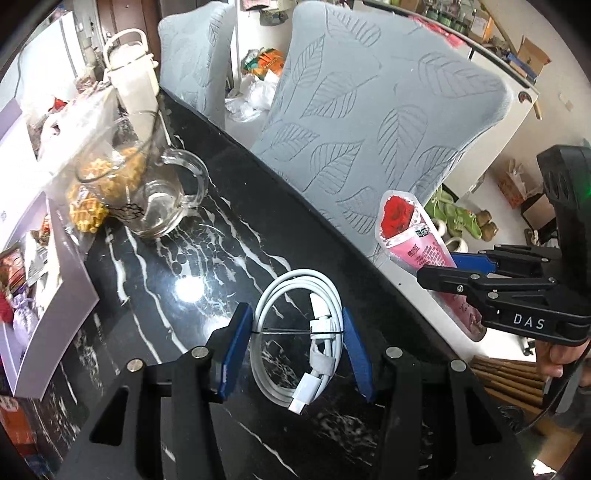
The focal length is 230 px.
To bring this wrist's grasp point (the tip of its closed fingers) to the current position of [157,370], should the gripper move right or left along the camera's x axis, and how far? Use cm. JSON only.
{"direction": "left", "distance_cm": 5.2}

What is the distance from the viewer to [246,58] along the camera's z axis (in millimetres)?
1304

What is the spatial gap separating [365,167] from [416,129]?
118 mm

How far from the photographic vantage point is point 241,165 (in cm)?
26.0

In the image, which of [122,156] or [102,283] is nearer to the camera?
[122,156]

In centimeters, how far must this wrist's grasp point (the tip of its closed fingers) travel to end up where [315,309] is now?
1.6

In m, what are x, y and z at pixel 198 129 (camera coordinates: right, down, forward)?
(-0.148, -0.187, 0.294)

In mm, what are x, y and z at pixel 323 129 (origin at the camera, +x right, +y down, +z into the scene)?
(57, -236, 396)

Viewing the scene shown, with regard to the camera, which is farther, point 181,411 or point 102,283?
point 102,283

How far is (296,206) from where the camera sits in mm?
237

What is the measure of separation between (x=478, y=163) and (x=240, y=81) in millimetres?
1829

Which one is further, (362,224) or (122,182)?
(362,224)

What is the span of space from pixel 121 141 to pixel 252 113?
5.141 feet

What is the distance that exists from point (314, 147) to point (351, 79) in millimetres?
160

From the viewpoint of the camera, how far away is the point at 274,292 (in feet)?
0.402

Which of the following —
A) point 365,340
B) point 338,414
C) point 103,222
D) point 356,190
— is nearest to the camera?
point 365,340

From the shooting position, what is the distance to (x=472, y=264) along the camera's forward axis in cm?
14.4

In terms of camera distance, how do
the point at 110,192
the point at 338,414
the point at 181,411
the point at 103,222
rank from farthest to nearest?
the point at 103,222 → the point at 338,414 → the point at 110,192 → the point at 181,411

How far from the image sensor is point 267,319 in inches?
7.23

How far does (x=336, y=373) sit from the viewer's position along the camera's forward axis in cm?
16.8

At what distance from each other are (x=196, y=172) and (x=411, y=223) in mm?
173

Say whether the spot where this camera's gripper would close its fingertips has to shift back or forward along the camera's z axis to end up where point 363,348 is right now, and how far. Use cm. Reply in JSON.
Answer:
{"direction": "back", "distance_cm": 4.9}

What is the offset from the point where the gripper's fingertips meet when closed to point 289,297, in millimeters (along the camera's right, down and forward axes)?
(-4, 6, 64)

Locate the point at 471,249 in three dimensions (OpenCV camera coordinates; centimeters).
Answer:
(108.1, -0.4, 107.9)

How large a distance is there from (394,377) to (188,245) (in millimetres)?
208

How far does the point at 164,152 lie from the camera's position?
0.145 m

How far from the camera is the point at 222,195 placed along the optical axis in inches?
9.39
